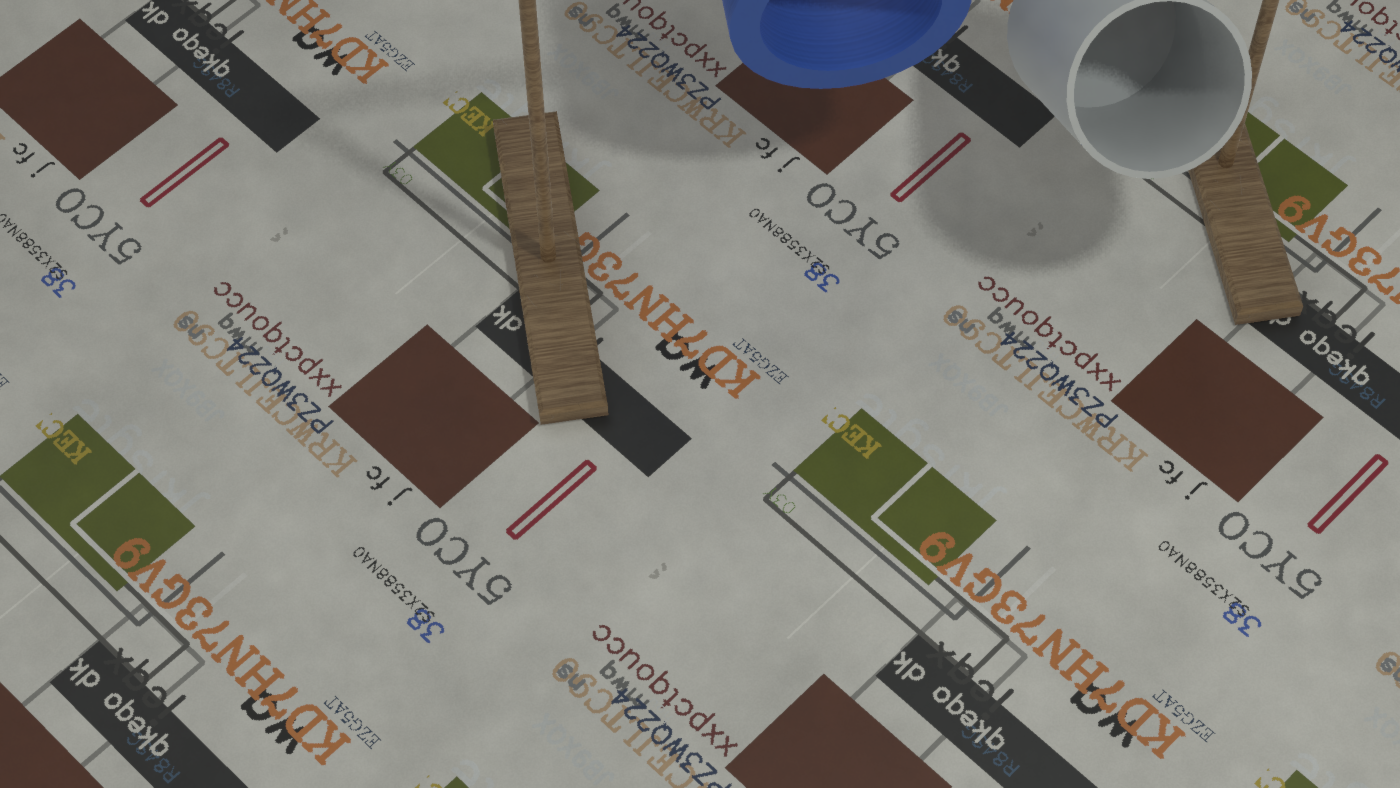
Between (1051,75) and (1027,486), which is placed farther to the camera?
(1027,486)

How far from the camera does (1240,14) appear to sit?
4.530 feet

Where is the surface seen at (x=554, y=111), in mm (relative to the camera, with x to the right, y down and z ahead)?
(-68, -131, 1340)

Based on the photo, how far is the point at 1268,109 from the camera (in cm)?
135.3

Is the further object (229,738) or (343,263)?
(343,263)

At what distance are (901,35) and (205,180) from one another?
34.0 centimetres

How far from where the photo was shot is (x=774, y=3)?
3.992 feet

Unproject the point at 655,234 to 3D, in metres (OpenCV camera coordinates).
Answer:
(-0.020, -0.073, 1.318)

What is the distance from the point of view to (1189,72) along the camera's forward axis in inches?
48.09

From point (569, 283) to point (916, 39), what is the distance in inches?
7.82

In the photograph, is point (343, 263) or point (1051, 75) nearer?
point (1051, 75)

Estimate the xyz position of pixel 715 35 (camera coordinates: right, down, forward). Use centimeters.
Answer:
(0.7, -17.1, 137.4)

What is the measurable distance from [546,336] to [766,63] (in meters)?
0.166

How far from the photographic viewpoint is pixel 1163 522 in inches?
48.97

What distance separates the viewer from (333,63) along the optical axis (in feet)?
4.481

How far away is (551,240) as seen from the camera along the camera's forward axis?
128.1 cm

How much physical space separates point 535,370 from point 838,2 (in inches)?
8.20

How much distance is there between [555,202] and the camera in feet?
4.305

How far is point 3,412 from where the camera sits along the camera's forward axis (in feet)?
4.169

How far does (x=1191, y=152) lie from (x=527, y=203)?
310 millimetres

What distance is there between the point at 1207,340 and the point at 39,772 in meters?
0.540
